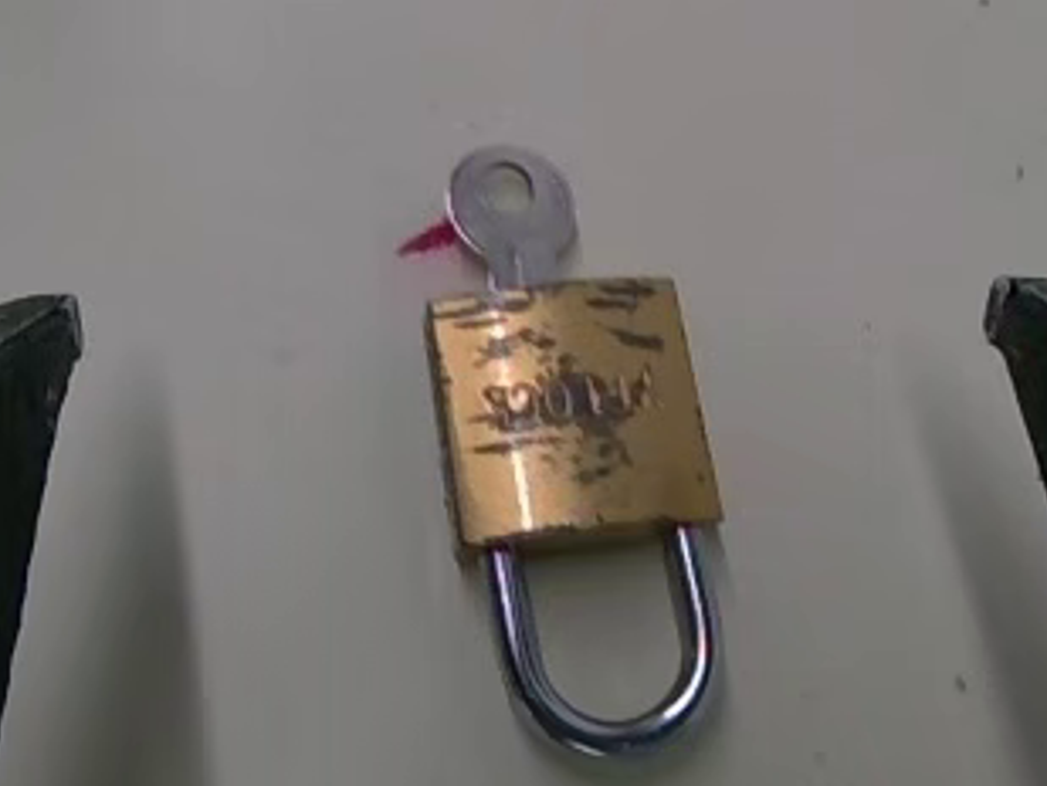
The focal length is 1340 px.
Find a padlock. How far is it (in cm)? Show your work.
Location: (567, 394)
Opposite edges: (514, 150), (634, 751)
Apparent span = √((634 - 514)² + (751 - 150)²) = 613 px
True span ≈ 5.9 cm
Distance from the camera = focal length × true span / apparent span = 1340 × 5.9 / 613 = 12.9 cm
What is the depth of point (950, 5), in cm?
15.2
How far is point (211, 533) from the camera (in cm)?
12.2
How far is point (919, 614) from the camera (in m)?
0.124
